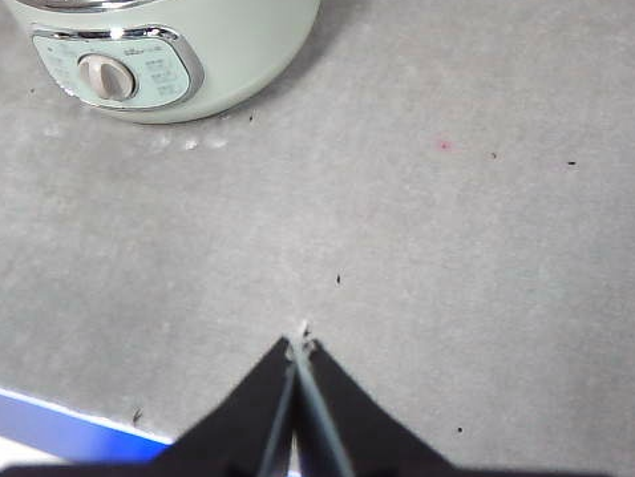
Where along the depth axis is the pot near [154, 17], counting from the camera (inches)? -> Roughly 15.0 inches
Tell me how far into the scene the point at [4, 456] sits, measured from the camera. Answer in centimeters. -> Roughly 39.2 centimeters
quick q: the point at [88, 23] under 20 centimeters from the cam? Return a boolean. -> False
